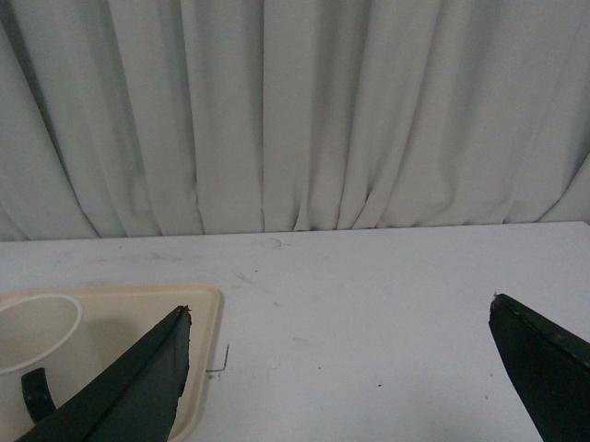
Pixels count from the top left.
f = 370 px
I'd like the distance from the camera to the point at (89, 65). The scene depth at the point at (89, 65) is 17.7 inches.
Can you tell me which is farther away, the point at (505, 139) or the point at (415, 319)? Of the pair the point at (505, 139) and the point at (415, 319), the one farther out is the point at (505, 139).
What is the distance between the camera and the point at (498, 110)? Along the camera's viewing axis, the point at (498, 110) is 20.4 inches out.
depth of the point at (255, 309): The camera sees the point at (255, 309) at a depth of 18.9 inches.
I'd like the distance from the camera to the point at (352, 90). From the viewpoint of this photo, the point at (352, 90) is 19.8 inches away.
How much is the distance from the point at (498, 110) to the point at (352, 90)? The 3D distance between the point at (498, 110) and the point at (352, 90) comes to 8.3 inches.
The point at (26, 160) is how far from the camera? The point at (26, 160) has a depth from the camera of 20.5 inches.
